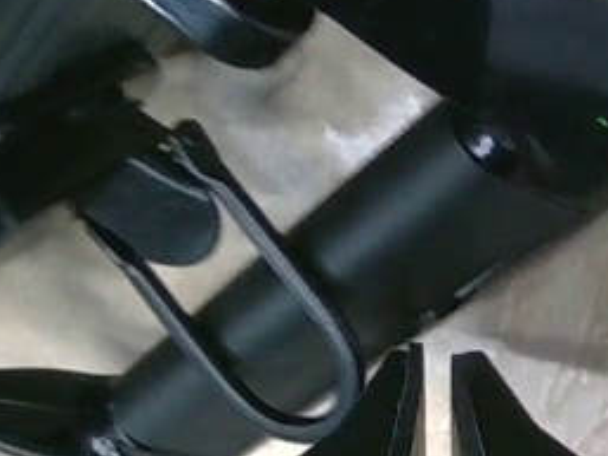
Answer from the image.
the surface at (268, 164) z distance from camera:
170 millimeters
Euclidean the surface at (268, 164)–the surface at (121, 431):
51 millimeters
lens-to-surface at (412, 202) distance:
130 millimeters
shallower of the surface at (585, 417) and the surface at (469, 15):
the surface at (469, 15)
